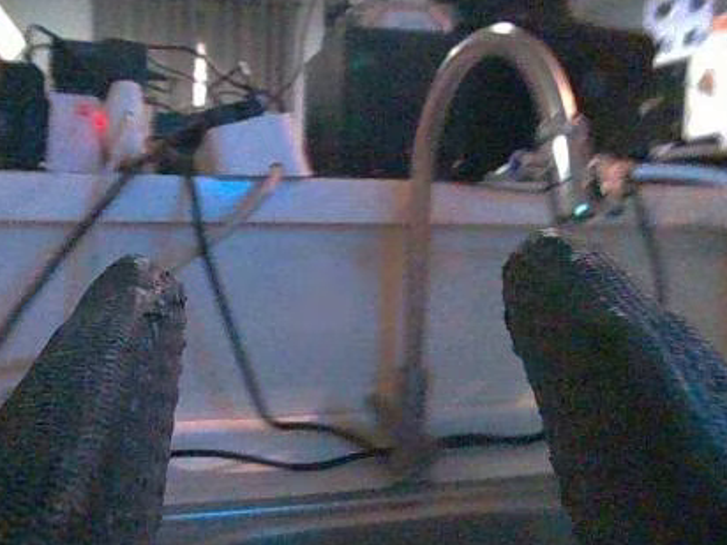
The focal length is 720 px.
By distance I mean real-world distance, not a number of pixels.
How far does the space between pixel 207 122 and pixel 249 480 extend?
0.875 ft

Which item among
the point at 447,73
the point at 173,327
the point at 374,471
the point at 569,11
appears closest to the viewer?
the point at 173,327

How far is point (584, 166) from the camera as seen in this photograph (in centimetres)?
35.8

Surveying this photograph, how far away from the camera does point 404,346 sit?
0.538m

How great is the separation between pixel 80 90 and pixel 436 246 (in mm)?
308

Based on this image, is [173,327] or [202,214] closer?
[173,327]

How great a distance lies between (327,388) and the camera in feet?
1.849

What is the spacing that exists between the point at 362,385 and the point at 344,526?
118 millimetres

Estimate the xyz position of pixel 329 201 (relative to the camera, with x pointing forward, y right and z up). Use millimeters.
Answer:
(532, -27, 53)

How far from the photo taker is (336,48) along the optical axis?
656 mm

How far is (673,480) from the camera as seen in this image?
0.069 meters

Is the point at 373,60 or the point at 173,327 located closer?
the point at 173,327

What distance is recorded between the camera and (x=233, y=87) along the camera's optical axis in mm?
519

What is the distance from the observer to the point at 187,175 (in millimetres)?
493

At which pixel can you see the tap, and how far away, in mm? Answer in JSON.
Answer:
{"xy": [560, 127], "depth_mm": 360}

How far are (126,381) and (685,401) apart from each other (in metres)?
0.055

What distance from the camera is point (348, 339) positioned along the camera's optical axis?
563 mm

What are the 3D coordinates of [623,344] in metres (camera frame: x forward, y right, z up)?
(0.077, 0.027, -0.008)
